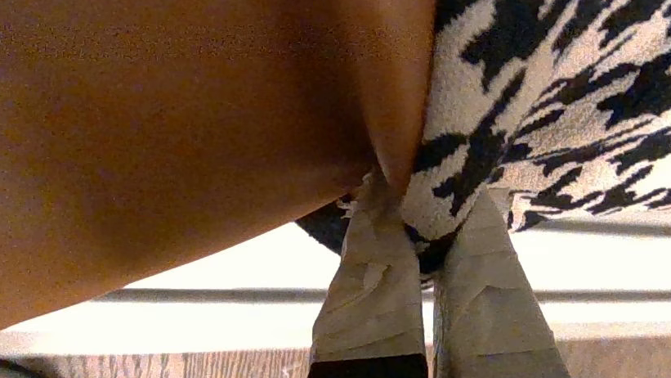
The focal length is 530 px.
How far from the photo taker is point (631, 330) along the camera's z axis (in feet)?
1.029

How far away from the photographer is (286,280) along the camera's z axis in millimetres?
235

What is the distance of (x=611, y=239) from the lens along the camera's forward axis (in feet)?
0.917

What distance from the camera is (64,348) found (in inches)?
8.94

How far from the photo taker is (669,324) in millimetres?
321

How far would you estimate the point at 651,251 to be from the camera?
29.2 cm

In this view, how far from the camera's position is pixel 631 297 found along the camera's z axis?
302 millimetres

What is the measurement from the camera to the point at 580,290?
0.945ft

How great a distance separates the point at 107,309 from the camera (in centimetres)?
22.2
